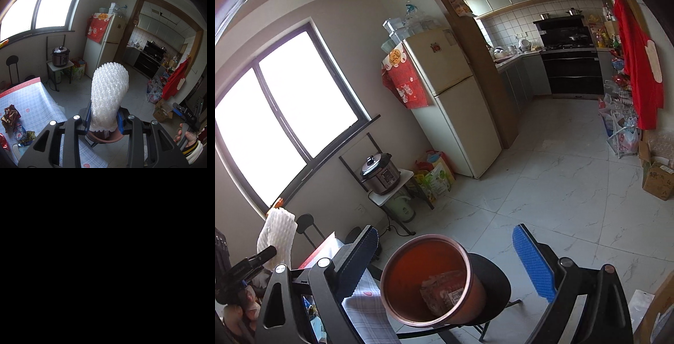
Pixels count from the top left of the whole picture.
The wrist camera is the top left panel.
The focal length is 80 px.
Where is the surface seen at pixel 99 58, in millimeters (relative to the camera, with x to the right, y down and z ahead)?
(-69, -436, 1409)

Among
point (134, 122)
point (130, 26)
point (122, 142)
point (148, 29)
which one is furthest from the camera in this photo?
point (148, 29)

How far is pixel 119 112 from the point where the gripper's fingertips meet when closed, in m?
0.046

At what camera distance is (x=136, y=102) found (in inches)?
64.18

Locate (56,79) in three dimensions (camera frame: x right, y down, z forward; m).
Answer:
(-0.852, -0.071, 1.266)

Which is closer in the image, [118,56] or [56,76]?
[56,76]

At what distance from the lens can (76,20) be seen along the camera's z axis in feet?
3.491

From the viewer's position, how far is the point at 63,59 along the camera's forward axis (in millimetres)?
1019

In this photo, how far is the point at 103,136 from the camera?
499 millimetres

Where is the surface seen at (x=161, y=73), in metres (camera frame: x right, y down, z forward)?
(2.132, -0.348, 2.358)

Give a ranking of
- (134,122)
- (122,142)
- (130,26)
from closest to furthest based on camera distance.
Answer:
1. (134,122)
2. (122,142)
3. (130,26)

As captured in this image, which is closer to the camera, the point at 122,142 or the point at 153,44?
the point at 122,142

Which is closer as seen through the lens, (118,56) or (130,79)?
(118,56)

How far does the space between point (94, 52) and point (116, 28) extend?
619 millimetres

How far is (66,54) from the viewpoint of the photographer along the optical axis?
1019mm

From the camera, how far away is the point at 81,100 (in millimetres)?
1286

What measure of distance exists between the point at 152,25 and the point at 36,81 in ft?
11.789

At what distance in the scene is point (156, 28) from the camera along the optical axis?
196.3 centimetres

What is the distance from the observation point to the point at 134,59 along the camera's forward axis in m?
2.891

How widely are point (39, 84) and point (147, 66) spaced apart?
124.30 inches

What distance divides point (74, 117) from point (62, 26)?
5.477 feet

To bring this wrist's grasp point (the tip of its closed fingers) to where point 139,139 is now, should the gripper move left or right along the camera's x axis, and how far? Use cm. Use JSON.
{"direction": "right", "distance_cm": 2.8}

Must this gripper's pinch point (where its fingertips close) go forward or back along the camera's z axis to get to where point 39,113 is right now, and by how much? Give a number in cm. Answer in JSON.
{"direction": "forward", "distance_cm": 14.6}

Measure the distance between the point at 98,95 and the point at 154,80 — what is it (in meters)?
2.711

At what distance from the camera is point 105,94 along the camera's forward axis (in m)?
0.091

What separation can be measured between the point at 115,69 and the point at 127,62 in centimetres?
328.9

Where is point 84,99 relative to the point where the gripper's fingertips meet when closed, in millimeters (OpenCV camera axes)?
(-327, 249, 1193)
